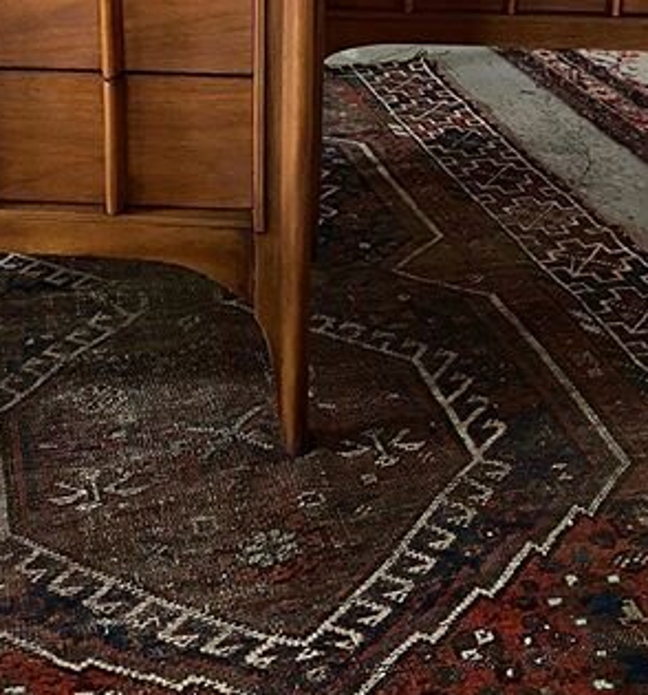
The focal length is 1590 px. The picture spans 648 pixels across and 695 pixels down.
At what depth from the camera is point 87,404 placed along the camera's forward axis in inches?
66.4

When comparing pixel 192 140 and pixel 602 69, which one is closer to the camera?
pixel 192 140

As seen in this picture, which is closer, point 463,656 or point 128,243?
point 463,656

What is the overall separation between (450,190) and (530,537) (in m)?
0.90

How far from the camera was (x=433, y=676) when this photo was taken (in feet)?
4.24

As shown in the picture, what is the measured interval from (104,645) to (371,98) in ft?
4.97

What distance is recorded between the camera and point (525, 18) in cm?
223

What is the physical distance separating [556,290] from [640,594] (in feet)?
2.15

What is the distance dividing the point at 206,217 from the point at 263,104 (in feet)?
0.43

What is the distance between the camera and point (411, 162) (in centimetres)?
238

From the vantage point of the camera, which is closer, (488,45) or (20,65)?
(20,65)

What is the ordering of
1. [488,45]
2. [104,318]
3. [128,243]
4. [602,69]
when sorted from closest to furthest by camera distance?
[128,243] → [104,318] → [488,45] → [602,69]

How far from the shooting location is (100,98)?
151 centimetres

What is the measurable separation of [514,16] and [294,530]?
1.02 meters

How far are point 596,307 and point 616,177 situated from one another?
0.49 meters

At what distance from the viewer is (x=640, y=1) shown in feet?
7.26

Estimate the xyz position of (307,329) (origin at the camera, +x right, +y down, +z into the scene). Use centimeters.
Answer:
(-2, -2, 156)

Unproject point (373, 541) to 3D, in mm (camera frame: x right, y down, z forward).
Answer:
(45, 176, 1469)

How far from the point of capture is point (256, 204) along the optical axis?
1537 millimetres

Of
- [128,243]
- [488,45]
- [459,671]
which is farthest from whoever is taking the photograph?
[488,45]

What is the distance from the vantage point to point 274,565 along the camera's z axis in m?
1.43

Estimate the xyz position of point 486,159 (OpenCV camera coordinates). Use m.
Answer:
(0.24, -0.28, 2.40)

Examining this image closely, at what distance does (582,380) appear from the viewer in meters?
1.77
